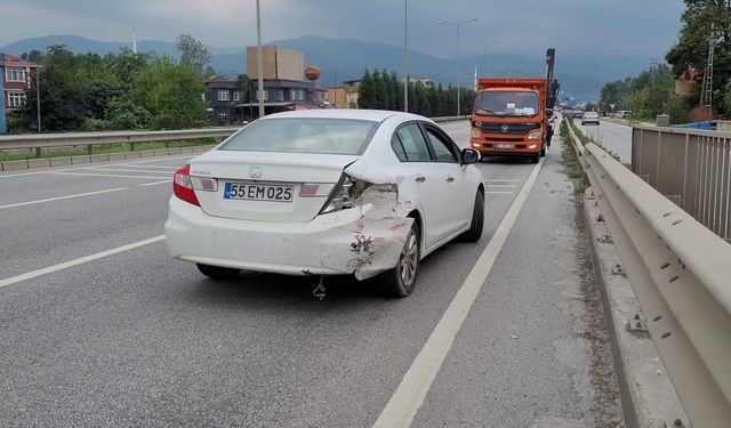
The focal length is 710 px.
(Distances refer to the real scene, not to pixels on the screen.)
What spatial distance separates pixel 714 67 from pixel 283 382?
237 feet

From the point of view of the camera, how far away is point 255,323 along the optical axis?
5.07 m

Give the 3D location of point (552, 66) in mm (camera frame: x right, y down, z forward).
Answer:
(9306, -7343, 35250)

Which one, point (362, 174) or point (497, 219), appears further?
point (497, 219)

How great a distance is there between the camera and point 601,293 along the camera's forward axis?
18.3 ft

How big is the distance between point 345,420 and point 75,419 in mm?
1333

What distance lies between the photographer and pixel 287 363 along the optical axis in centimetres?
430

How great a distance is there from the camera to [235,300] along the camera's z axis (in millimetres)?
5652

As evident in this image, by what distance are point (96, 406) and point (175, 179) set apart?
2444 millimetres

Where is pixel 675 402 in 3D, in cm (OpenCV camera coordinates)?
(133, 81, 303)

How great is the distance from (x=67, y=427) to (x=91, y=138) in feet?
71.5

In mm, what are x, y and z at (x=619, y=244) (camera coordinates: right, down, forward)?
(1906, 231, 5305)

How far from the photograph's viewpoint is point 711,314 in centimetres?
257

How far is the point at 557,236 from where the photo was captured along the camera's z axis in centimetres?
877

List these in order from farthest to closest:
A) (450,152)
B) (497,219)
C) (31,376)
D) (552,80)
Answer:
(552,80)
(497,219)
(450,152)
(31,376)

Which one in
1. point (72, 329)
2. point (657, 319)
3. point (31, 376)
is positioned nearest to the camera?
point (657, 319)

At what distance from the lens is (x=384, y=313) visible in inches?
212

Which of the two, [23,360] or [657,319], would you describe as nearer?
[657,319]

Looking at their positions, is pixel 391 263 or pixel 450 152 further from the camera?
pixel 450 152

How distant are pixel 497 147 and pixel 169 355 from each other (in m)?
17.4

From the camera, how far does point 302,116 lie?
6547mm

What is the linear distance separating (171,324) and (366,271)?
1438 mm

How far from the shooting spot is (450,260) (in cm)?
738
